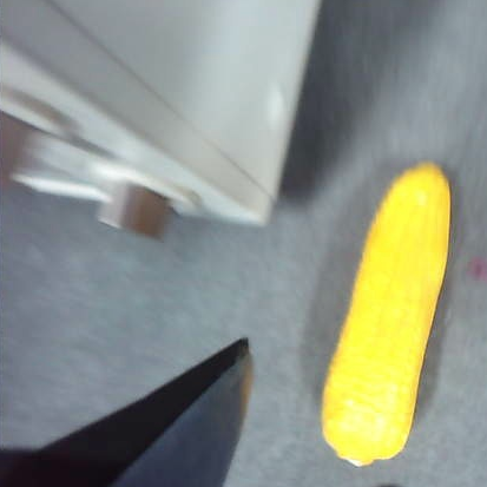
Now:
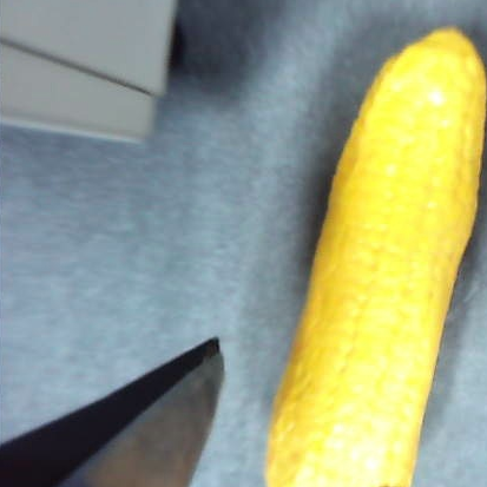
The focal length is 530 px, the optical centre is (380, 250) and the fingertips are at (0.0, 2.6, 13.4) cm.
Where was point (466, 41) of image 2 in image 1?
[438, 169]
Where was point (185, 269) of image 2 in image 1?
[268, 305]
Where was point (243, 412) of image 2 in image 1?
[300, 400]
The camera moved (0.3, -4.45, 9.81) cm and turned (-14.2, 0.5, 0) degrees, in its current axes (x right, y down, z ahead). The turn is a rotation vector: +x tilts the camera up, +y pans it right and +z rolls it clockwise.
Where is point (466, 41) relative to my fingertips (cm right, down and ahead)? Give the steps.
Same point in image 1: (438, 169)
Lens distortion: small
Corrected for the turn = (438, 169) rotated by (14.2, -0.5, 0) degrees = (437, 26)
Shift in x = 437 - 466 = -29 px
Pixels from centre = 437 - 380 = 57 px
Depth = (focal length × move right - pixels from centre × move ahead) / shift = (530 × 0.3 - 57 × 9.81) / (-29) = (159 - 559.17) / (-29) = -400.17 / (-29) = 13.8 cm
Right of the camera = (x - centre x) × depth / focal length = (466 - 380) × 13.8 / 530 = 2.2 cm
Down from the camera = (y - centre y) × depth / focal length = (41 - 250) × 13.8 / 530 = -5.4 cm
From the fingertips = (right, down, depth) - fingertips = (2.2, -5.4, 13.8) - (0.0, 2.6, 13.4) = (2.2, -8.0, 0.4) cm
Is that point where the fingertips would close? no
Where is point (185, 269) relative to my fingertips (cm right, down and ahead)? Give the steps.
Same point in image 1: (268, 305)
Lens distortion: small
Corrected for the turn = (268, 305) rotated by (14.2, -0.5, 0) degrees = (263, 173)
Shift in y = 173 - 269 = -96 px
Pixels from centre = 173 - 250 = -77 px
Depth = (focal length × move down - pixels from centre × move ahead) / shift = (530 × (-4.45) - (-77) × 9.81) / (-96) = (-2358.5 - (-755.37)) / (-96) = -1603.13 / (-96) = 16.7 cm
Right of the camera = (x - centre x) × depth / focal length = (185 - 380) × 16.7 / 530 = -6.1 cm
Down from the camera = (y - centre y) × depth / focal length = (269 - 250) × 16.7 / 530 = 0.6 cm
From the fingertips = (right, down, depth) - fingertips = (-6.1, 0.6, 16.7) - (0.0, 2.6, 13.4) = (-6.1, -2.0, 3.3) cm
Is that point where the fingertips would close? no
